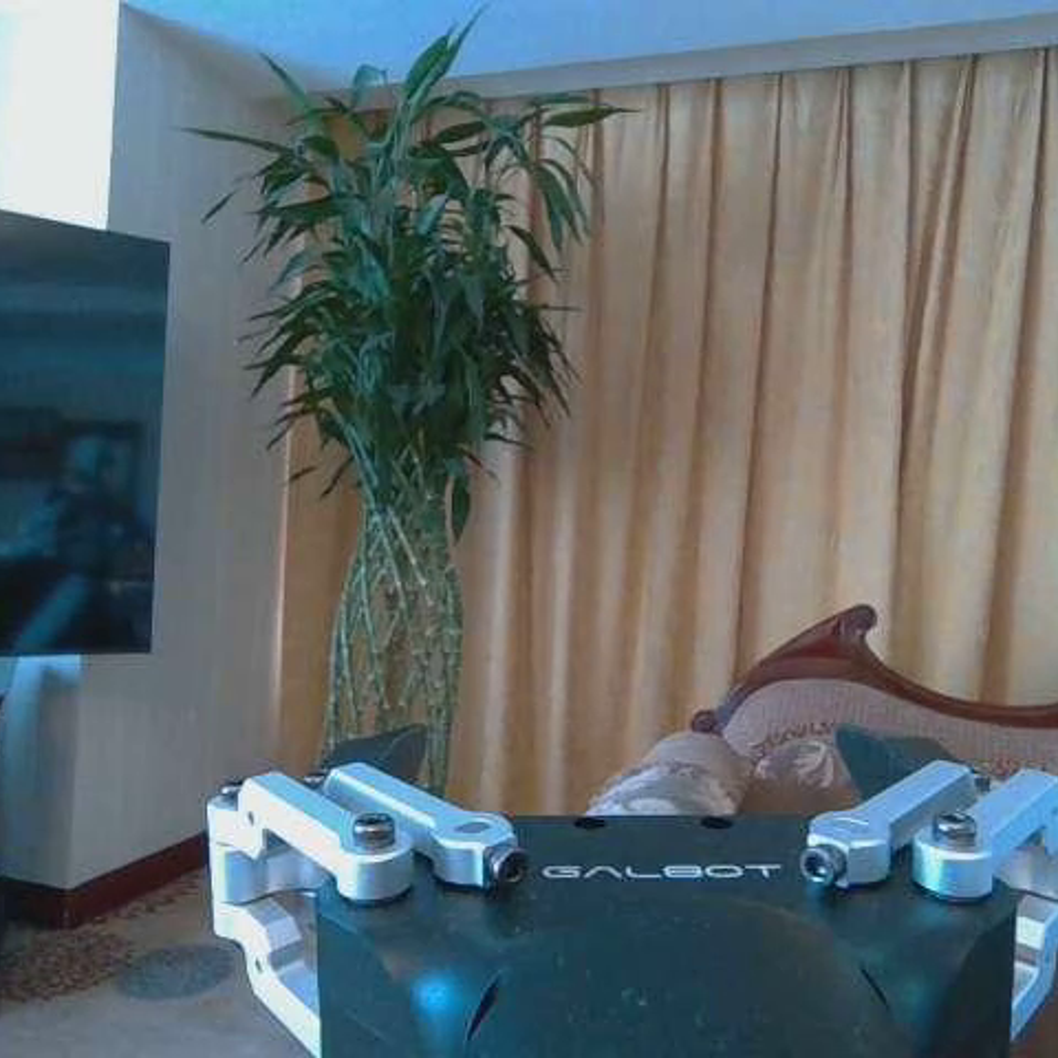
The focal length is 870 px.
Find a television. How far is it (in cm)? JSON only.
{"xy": [16, 419], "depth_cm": 183.2}
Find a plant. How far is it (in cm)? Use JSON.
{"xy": [411, 444], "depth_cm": 195.8}
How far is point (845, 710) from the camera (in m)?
1.77
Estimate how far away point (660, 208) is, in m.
2.53
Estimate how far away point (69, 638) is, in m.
1.90
